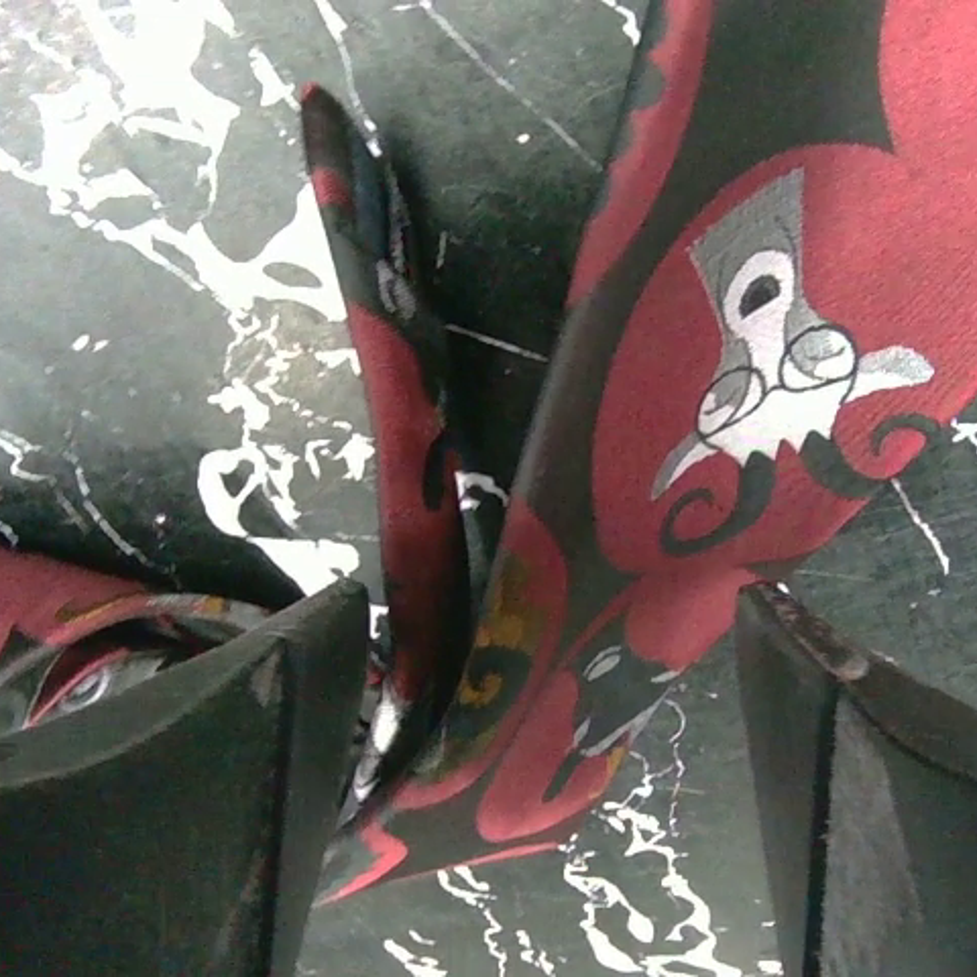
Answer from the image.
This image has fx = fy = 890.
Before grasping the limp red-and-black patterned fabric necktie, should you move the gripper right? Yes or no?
yes
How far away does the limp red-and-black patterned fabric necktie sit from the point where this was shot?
4.6 in
